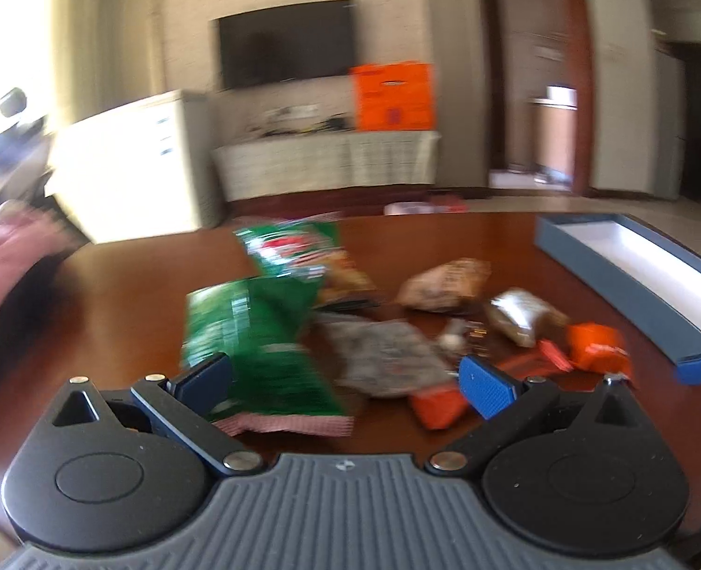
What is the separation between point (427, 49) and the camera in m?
1.903

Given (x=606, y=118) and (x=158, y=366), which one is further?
(x=606, y=118)

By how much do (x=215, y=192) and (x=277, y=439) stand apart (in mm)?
2116

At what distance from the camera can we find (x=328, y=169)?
190.8 centimetres

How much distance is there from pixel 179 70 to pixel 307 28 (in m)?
0.967

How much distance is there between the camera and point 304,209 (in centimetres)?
204.3

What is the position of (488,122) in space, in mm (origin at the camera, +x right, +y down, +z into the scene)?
(975, -1136, 2110)

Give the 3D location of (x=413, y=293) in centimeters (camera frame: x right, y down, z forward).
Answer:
(6.3, 0.9, 34.3)

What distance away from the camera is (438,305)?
1.079ft

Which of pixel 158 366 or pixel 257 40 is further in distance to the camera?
pixel 257 40

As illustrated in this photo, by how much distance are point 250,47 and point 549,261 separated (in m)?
2.243

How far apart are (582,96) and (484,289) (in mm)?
2838

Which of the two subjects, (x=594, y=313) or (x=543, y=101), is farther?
(x=543, y=101)

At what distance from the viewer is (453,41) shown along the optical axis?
1828 mm

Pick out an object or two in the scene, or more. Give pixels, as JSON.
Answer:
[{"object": "orange packet", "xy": [597, 347]}, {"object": "clear wrapper", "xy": [385, 355]}, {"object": "green bag", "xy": [259, 350]}]

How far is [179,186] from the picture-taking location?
5.585 feet

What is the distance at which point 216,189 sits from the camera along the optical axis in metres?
2.070

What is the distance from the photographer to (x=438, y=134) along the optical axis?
2.159 metres
